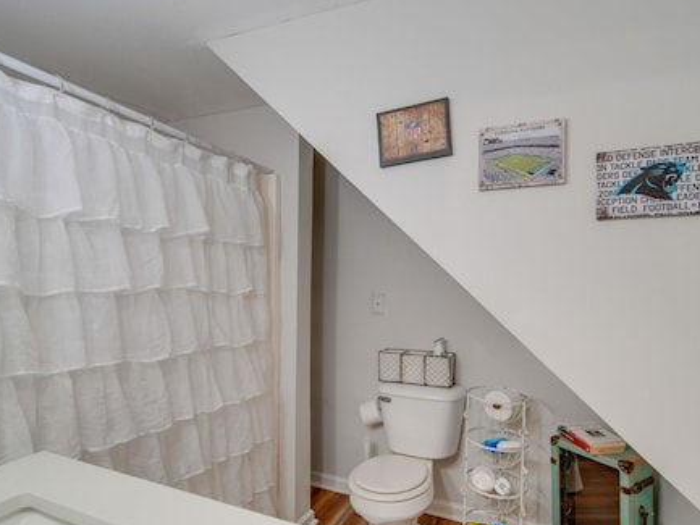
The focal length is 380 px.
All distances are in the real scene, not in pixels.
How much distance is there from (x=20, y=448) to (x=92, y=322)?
359 mm

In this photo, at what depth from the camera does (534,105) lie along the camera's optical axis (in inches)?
42.9

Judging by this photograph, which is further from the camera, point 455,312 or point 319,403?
point 319,403

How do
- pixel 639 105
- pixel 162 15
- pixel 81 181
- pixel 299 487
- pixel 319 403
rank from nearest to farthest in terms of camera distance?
pixel 639 105
pixel 81 181
pixel 162 15
pixel 299 487
pixel 319 403

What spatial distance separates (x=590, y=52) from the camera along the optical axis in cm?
103

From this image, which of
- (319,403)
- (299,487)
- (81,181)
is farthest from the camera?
(319,403)

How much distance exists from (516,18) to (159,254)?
4.47 feet

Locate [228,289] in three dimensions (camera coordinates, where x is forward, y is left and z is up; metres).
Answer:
(1.64, 0.51, -0.13)

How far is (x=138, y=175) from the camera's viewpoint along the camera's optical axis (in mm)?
1343

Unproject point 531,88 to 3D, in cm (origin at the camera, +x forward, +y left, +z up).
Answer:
(110, -53, 50)

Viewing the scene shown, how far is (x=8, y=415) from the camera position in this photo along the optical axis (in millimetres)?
978

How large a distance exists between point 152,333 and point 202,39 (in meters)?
1.14

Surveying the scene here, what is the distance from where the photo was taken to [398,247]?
2146mm

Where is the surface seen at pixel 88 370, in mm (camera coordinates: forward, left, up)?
(1154, 782, -332)

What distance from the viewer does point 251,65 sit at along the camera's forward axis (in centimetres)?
148

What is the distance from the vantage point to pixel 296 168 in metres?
1.95

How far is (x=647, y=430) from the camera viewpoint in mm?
905

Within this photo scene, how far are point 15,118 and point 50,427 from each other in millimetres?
836

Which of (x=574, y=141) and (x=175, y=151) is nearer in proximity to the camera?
(x=574, y=141)

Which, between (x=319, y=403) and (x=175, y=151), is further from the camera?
(x=319, y=403)

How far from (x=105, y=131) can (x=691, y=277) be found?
1.72m

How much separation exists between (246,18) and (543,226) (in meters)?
1.25

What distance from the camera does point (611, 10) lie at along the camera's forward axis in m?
1.01
